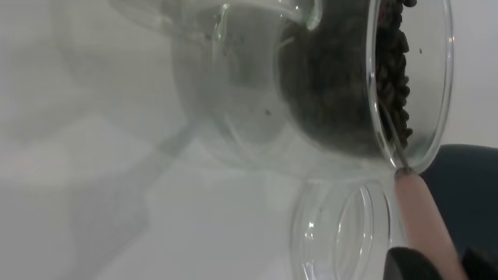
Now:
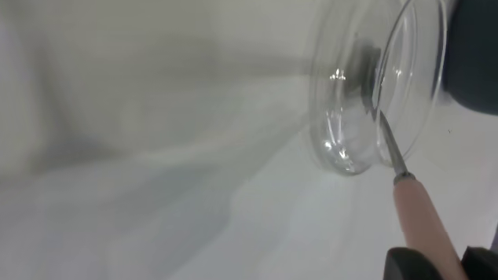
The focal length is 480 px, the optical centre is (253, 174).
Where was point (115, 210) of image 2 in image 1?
out of view
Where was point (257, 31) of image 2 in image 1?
[240, 213]
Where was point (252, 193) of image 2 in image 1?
out of view
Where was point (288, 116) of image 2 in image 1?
[268, 270]
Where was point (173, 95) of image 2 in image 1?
[180, 262]
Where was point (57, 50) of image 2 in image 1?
[110, 243]
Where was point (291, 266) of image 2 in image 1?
out of view
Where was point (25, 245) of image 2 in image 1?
out of view
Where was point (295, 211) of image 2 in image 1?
out of view
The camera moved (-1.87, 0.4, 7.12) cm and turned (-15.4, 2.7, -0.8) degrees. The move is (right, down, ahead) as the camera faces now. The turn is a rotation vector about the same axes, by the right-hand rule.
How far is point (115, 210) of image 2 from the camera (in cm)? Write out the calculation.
Match in image 1: out of view, so can't triangulate
Estimated depth ≈ 13.3 cm
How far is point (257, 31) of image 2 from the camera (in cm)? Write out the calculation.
Match in image 1: (240, 213)
Lens distortion: small
Without the rotation = (240, 213) rotated by (15.4, -2.7, 0.8) degrees = (217, 82)
Disparity in y = 82 − 31 = 51 px
Pixels from centre = 82 − 174 = -92 px
Depth = (focal length × move down − pixels from centre × move ahead) ÷ disparity = (480 × 0.4 − (-92) × 7.12) ÷ 51 = (192 − (-655.04)) ÷ 51 = 847.04 ÷ 51 = 16.6 cm
